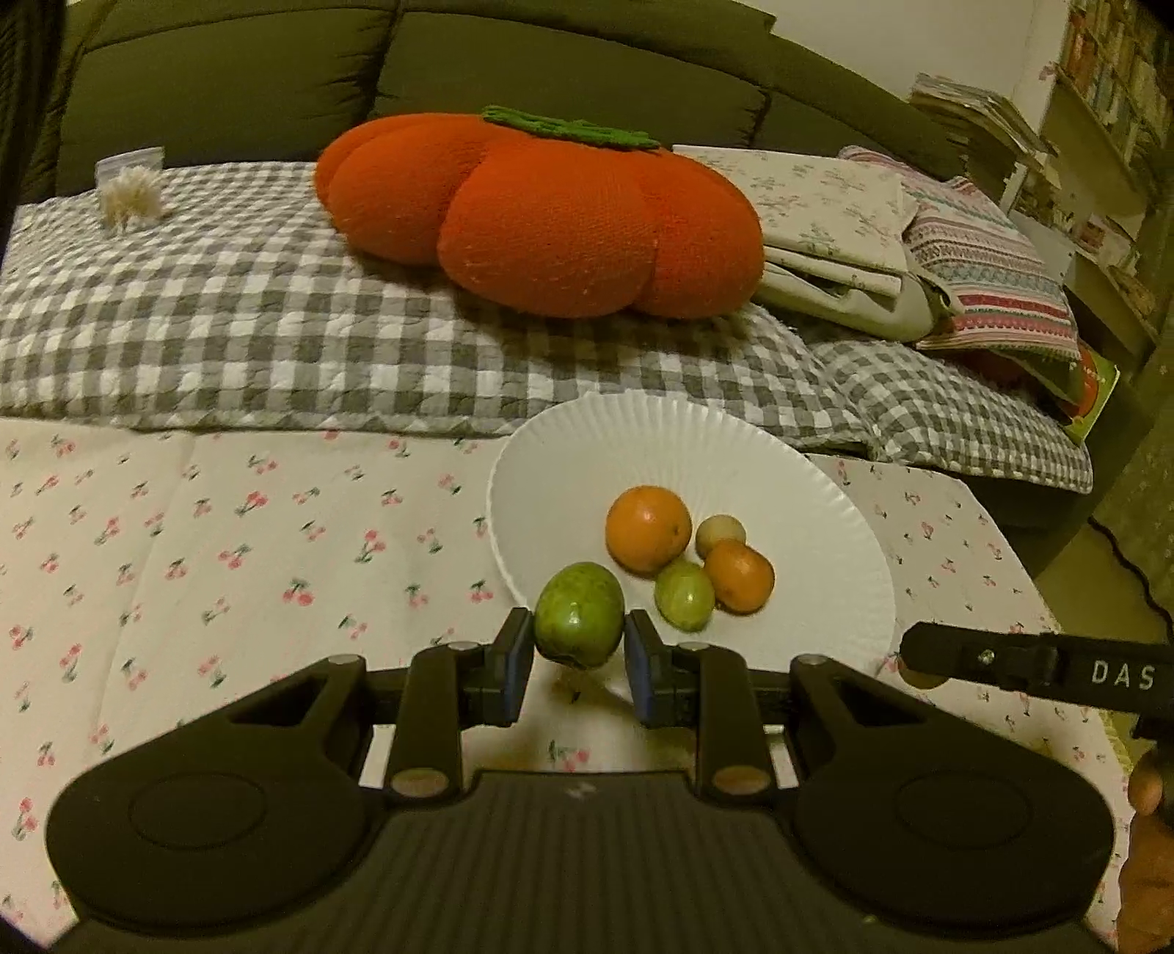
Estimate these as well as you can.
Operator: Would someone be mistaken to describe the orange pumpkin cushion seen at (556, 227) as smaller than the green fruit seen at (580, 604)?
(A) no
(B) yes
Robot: (B)
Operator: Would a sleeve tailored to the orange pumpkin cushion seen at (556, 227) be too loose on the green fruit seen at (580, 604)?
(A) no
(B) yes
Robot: (B)
